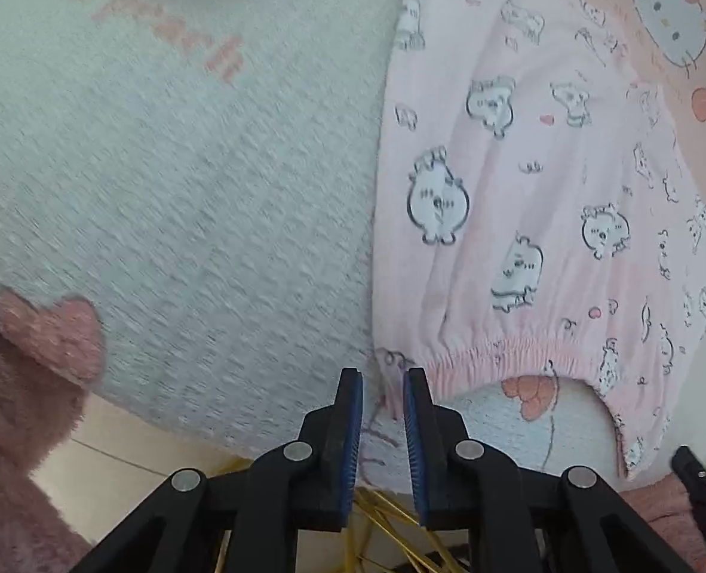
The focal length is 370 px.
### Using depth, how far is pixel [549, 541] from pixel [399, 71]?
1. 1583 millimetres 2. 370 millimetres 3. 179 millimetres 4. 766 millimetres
3

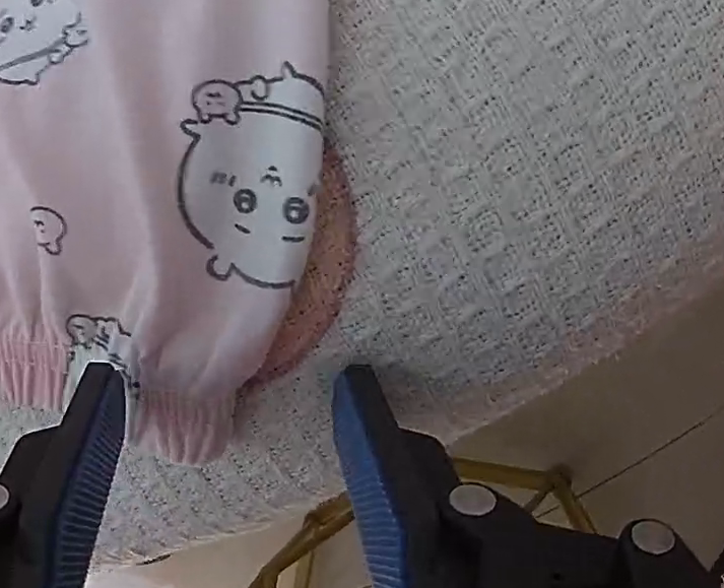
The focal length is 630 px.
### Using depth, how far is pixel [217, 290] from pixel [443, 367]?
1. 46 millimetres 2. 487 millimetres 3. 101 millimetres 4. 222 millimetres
1

